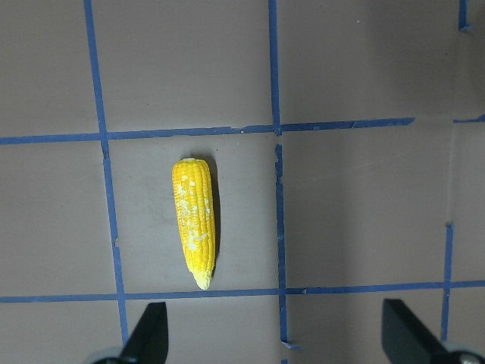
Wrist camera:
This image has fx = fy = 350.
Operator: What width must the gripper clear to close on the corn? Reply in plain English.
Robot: The width across the corn works out to 48 mm.
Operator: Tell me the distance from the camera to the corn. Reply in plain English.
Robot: The z-distance from the camera to the corn is 444 mm.
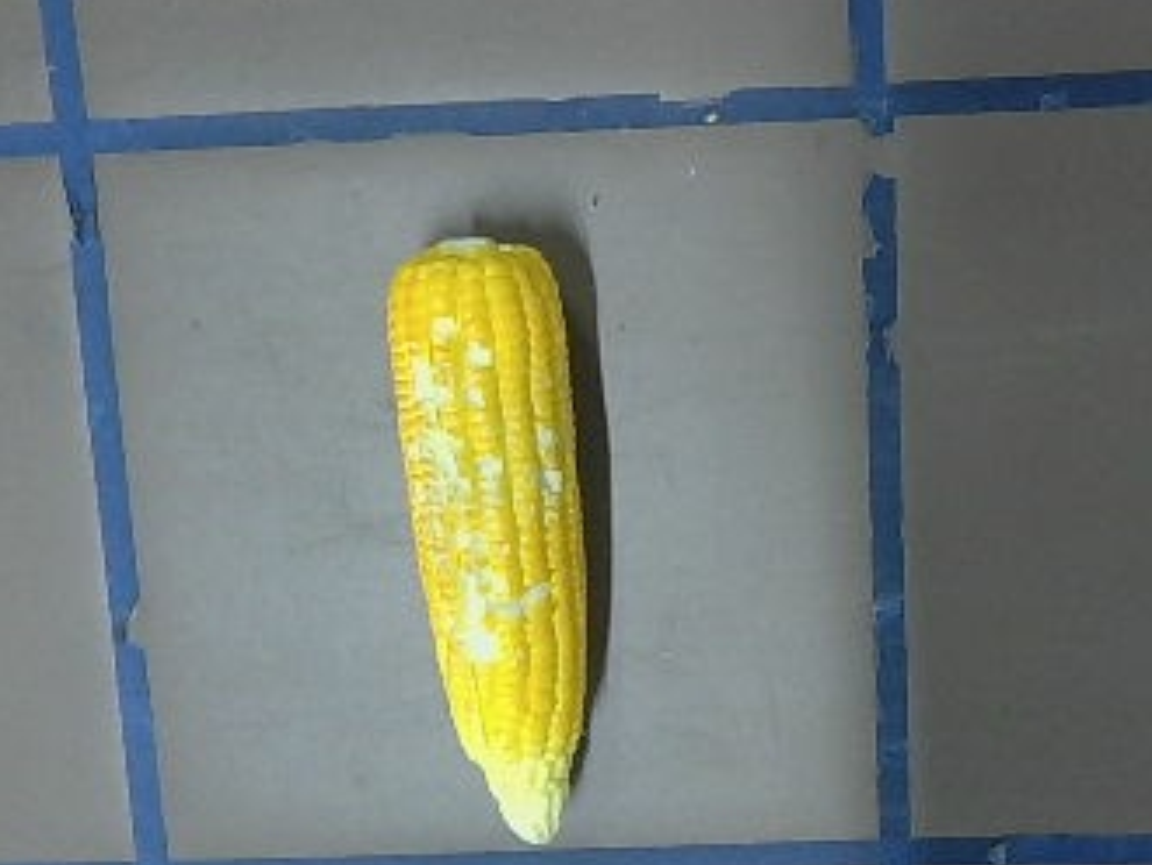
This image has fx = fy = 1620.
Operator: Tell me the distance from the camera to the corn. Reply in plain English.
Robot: The z-distance from the camera to the corn is 443 mm.
